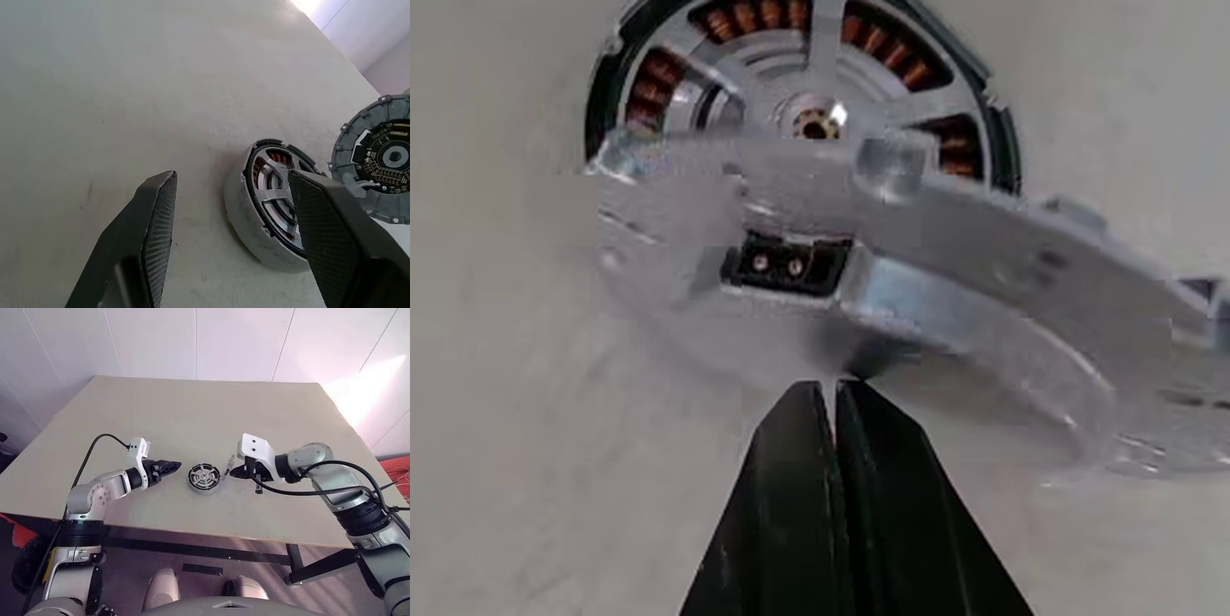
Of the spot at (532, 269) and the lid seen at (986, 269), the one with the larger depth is the spot at (532, 269).
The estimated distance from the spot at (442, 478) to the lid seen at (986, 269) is 11.9 cm.
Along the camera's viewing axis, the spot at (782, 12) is 19.4 cm out.
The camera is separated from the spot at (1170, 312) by 8.8 cm.
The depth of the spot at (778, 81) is 19.1 cm.
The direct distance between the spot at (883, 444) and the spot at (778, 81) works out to 12.5 cm.
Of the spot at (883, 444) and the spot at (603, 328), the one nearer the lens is the spot at (883, 444).
